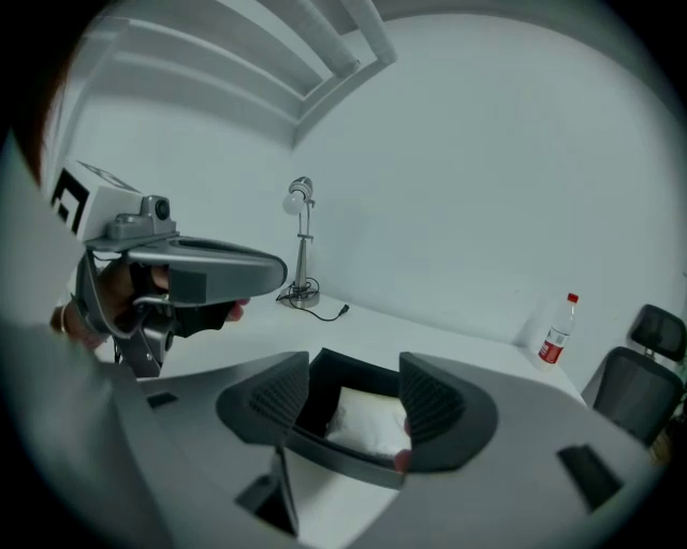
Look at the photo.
(1) What's the depth to the point at <384, 337>?
Solution: roughly 17.0 in
(2) Between the point at <254, 309> and the soft white pack, what's closest to the camera? It may not be in the frame, in which case answer "NOT_FOUND".
Solution: the soft white pack
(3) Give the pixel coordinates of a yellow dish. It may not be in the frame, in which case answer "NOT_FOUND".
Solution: NOT_FOUND
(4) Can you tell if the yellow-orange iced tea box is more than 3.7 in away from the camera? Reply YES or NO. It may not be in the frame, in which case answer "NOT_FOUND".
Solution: NOT_FOUND
